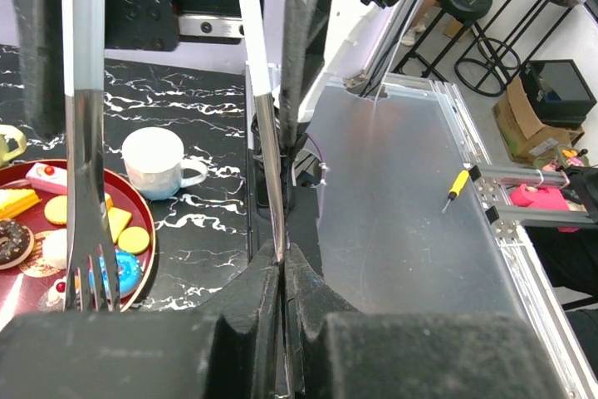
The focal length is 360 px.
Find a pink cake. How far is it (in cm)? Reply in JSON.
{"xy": [47, 178], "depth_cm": 53.1}
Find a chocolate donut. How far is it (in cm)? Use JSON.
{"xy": [3, 243], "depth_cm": 48.9}
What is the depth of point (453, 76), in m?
2.39
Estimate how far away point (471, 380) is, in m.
0.03
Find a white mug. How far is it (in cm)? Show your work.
Pixel: (152, 145)
Edges: (130, 134), (180, 187)
Apparent size = sqrt((180 - 130)**2 + (187 - 134)**2) = 73 px
True size ~ 11.3 cm
Depth = focal length * true size / apparent size = 360 * 11.3 / 73 = 55.7 cm
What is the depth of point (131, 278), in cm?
49.0
